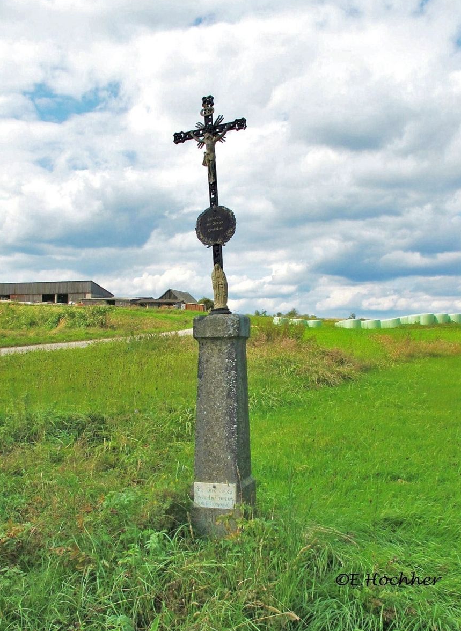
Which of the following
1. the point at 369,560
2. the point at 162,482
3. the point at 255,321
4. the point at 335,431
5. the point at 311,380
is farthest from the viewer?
the point at 255,321

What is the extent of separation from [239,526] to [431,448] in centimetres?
451

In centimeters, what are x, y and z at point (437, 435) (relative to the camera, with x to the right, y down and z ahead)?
(299, 176, 797)

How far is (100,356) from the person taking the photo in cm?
1506

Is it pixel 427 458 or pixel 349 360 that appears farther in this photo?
pixel 349 360

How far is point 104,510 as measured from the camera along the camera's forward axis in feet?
12.9

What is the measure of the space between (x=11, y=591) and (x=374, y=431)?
6.14m

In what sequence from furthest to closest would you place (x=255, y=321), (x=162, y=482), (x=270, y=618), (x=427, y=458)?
(x=255, y=321) > (x=427, y=458) > (x=162, y=482) > (x=270, y=618)

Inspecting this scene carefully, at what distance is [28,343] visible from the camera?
20.5 meters

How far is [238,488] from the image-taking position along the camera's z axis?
4230 mm

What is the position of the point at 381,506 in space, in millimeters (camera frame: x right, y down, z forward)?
(1384, 1757, 4995)

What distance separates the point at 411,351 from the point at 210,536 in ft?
54.2

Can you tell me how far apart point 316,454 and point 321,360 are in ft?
24.0

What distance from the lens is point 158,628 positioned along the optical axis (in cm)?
275

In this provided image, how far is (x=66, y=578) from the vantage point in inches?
128

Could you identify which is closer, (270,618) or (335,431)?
(270,618)

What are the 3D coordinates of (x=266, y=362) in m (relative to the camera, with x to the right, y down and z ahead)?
(0.90, 1.21, 13.73)

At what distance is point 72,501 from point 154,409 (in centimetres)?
437

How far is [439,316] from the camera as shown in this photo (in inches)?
1437

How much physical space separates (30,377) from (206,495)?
27.9ft

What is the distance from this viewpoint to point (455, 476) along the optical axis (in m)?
6.04

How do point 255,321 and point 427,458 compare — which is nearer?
point 427,458

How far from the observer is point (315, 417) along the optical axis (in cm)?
927
